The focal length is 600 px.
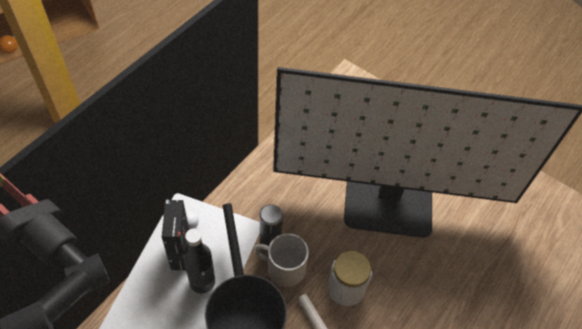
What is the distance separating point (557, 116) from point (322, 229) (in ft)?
1.96

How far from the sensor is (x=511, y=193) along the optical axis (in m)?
1.41

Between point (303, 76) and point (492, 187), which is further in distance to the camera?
point (492, 187)

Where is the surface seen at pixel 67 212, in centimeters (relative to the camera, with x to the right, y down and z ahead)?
(-61.2, 13.0, 166.0)

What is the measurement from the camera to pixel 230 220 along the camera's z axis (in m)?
1.35

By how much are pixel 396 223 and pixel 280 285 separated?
327mm

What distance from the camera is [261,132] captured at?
258.9 centimetres

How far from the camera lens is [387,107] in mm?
1210

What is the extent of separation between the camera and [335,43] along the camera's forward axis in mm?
2903

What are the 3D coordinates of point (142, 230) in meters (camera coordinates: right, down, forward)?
(-0.512, 0.228, 2.092)

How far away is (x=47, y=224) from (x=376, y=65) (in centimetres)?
197.3

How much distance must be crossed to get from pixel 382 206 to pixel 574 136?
1555 mm

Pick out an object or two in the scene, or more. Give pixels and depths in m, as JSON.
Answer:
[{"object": "box", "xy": [174, 233], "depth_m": 1.263}, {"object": "jar", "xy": [349, 278], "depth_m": 1.283}, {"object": "monitor", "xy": [411, 144], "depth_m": 1.301}, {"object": "pot", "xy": [244, 311], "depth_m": 1.351}]

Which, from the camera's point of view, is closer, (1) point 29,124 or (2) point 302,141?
(2) point 302,141

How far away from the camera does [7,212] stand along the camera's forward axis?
1.17 m

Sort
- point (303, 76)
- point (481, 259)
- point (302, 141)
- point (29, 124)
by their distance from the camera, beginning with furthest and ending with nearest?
point (29, 124), point (481, 259), point (302, 141), point (303, 76)

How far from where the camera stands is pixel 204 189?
7.643 feet

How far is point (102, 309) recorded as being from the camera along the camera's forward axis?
4.412 feet
